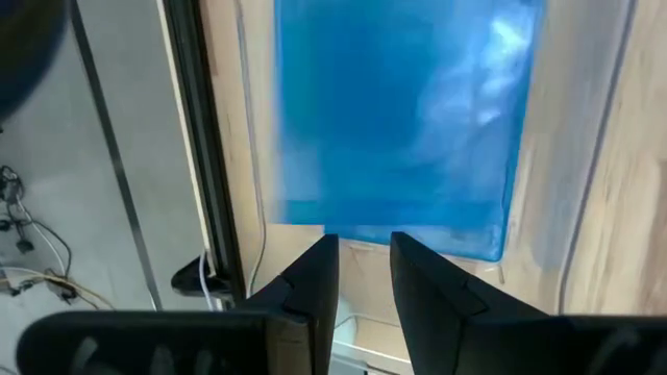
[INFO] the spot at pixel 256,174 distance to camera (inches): 12
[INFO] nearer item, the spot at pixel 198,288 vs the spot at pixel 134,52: spot at pixel 198,288
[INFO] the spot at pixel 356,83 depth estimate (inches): 9
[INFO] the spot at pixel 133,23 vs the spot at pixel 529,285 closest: spot at pixel 529,285
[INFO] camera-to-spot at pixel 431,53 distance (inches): 8
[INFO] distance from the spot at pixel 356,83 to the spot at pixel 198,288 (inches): 10
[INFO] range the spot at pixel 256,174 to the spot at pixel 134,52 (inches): 59
